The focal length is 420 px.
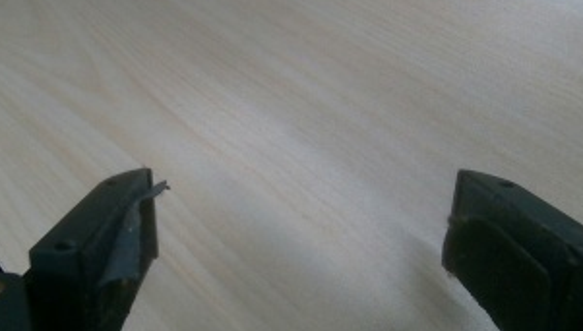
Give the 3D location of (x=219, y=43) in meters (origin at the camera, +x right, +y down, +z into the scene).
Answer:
(-0.027, -0.046, 0.156)

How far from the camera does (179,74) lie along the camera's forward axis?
0.151 m

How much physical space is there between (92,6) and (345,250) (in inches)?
5.65

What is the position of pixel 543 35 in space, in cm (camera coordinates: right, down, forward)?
(8.6, -4.5, 15.0)

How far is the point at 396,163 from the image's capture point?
13.1 cm

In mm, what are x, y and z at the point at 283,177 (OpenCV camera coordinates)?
(-3, 4, 131)

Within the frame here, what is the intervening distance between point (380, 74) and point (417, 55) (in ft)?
0.051

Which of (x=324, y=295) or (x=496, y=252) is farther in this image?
(x=324, y=295)

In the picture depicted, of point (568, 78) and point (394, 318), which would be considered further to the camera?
point (568, 78)

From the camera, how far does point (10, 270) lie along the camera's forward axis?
121 millimetres

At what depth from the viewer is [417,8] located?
6.24 inches

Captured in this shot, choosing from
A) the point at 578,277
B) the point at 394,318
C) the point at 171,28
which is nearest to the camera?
the point at 578,277

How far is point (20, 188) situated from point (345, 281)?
0.111m

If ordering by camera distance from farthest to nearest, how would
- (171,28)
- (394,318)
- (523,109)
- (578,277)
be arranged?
(171,28) → (523,109) → (394,318) → (578,277)

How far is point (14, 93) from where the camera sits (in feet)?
0.503

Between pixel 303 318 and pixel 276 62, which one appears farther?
pixel 276 62

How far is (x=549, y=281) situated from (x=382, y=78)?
9.1cm

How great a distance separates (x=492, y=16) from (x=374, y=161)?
0.074 meters

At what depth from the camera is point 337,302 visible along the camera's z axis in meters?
0.114

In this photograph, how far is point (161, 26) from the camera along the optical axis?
0.532 ft

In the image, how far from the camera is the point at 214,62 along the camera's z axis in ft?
0.500

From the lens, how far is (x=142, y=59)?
156mm

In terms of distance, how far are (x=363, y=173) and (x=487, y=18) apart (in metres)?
0.077
